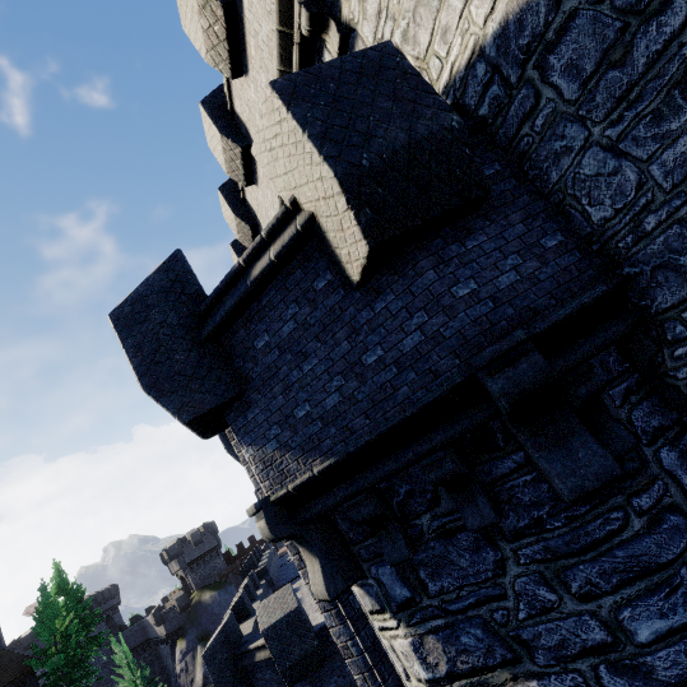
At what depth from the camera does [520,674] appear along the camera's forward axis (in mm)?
4041

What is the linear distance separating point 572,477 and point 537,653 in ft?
6.41

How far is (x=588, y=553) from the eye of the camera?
3.72 m

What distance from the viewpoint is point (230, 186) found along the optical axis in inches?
512

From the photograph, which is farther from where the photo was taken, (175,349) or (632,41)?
(175,349)

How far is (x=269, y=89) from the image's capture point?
3681mm

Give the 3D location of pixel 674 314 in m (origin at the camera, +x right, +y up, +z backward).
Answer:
(2.86, 0.24, -3.75)

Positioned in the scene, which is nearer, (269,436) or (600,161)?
(600,161)

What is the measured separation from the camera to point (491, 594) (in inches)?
163

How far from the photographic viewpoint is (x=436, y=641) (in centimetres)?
446

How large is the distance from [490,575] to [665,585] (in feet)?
4.61

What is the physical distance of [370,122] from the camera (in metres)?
3.62

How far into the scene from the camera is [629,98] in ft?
10.9

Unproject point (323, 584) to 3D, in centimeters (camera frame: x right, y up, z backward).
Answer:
(-26, -282, -466)

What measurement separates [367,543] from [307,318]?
2778 millimetres

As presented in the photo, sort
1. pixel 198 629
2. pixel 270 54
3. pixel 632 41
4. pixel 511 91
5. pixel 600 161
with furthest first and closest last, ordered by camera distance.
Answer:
pixel 198 629 → pixel 270 54 → pixel 511 91 → pixel 600 161 → pixel 632 41

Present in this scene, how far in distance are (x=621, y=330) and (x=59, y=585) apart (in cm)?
5051

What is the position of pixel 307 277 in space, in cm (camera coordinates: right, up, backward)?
(-41, 71, -442)

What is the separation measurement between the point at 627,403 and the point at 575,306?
3.92 feet

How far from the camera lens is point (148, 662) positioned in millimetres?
54224

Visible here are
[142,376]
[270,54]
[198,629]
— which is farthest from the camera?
[198,629]

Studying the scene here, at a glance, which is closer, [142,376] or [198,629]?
[142,376]

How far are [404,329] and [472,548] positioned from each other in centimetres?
238
